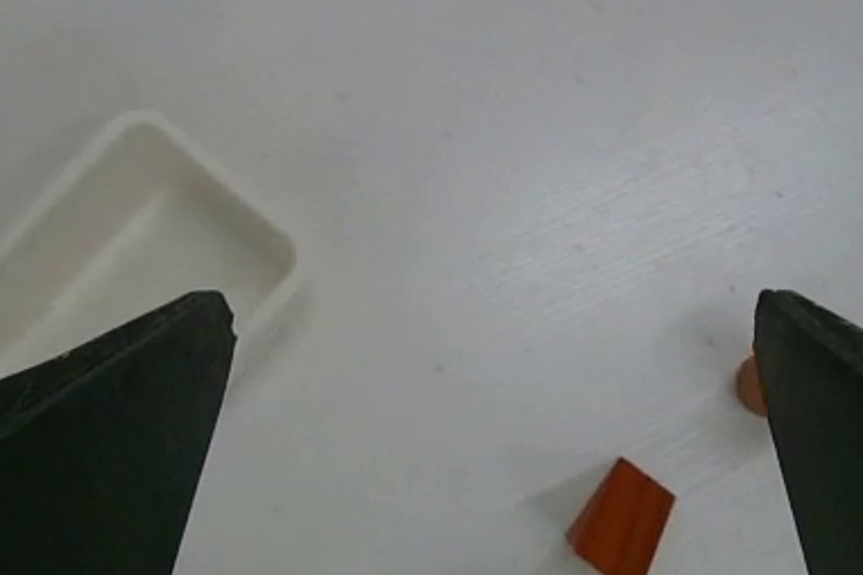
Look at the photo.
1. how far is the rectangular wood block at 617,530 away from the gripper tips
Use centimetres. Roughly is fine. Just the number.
23
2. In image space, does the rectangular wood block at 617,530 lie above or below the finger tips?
below
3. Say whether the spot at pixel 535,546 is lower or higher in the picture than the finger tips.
lower
